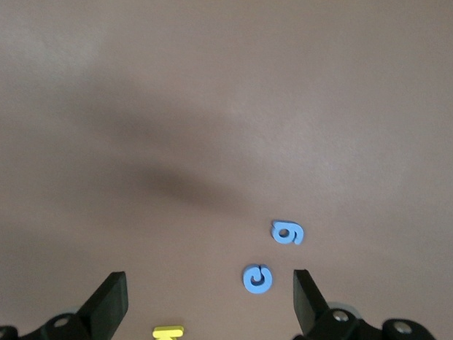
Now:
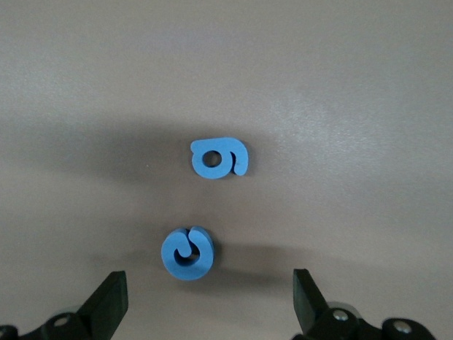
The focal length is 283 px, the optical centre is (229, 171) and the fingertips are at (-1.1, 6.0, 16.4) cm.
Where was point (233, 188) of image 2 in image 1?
[291, 249]
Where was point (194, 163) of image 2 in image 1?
[273, 233]
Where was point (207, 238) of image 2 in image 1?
[272, 274]
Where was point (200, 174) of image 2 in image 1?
[275, 239]
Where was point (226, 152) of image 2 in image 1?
[292, 231]
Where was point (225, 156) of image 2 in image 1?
[291, 233]
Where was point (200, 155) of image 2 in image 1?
[278, 230]
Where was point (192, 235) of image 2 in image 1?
[263, 270]
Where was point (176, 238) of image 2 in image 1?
[254, 270]
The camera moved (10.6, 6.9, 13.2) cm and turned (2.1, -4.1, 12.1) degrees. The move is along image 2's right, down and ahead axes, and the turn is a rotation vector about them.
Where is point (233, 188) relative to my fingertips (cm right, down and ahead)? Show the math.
Same point in image 1: (291, 249)
Lens distortion: small
With the camera's turn undone = (291, 249) rotated by (-2.1, 4.1, -12.1) degrees = (330, 245)
Disparity in x = 330 - 233 = 97 px
Pixels from centre = 330 - 229 = 101 px
Depth = (focal length * move right - pixels from centre * move ahead) / disparity = (283 * 10.6 - 101 * 13.2) / 97 = (2999.8 - 1333.2) / 97 = 1666.6 / 97 = 17.2 cm
Right of the camera = (x - centre x) * depth / focal length = (233 - 229) * 17.2 / 283 = 0.2 cm
Down from the camera = (y - centre y) * depth / focal length = (188 - 171) * 17.2 / 283 = 1.0 cm
From the fingertips = (right, down, depth) - fingertips = (0.2, 1.0, 17.2) - (-1.1, 6.0, 16.4) = (1.3, -5.0, 0.8) cm
Is that point where the fingertips would close? no
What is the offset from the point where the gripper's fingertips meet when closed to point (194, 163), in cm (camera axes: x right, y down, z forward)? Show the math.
Same point in image 1: (273, 233)
Lens distortion: small
With the camera's turn undone = (273, 233) rotated by (-2.1, 4.1, -12.1) degrees = (308, 232)
Disparity in x = 308 - 194 = 114 px
Pixels from centre = 308 - 229 = 79 px
Depth = (focal length * move right - pixels from centre * move ahead) / disparity = (283 * 10.6 - 79 * 13.2) / 114 = (2999.8 - 1042.8) / 114 = 1957 / 114 = 17.2 cm
Right of the camera = (x - centre x) * depth / focal length = (194 - 229) * 17.2 / 283 = -2.1 cm
Down from the camera = (y - centre y) * depth / focal length = (163 - 171) * 17.2 / 283 = -0.5 cm
From the fingertips = (right, down, depth) - fingertips = (-2.1, -0.5, 17.2) - (-1.1, 6.0, 16.4) = (-1.0, -6.5, 0.8) cm
Is that point where the fingertips would close? no
